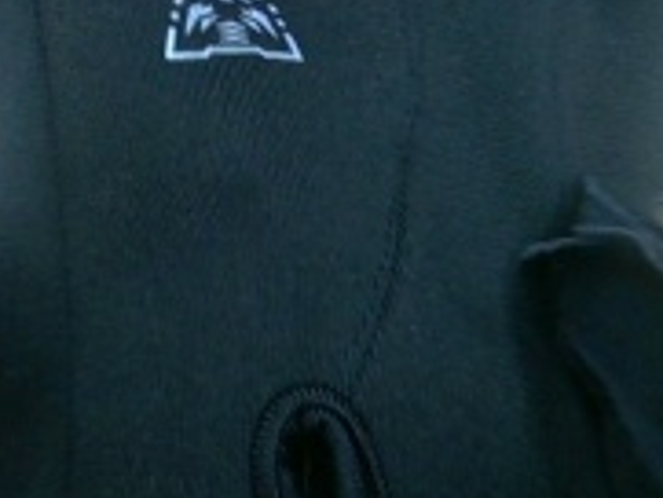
lens-to-small pale triangular logo distance = 3.9 inches
the point at (401,119) depth from viewpoint = 4.0 inches
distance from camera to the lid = no lid visible
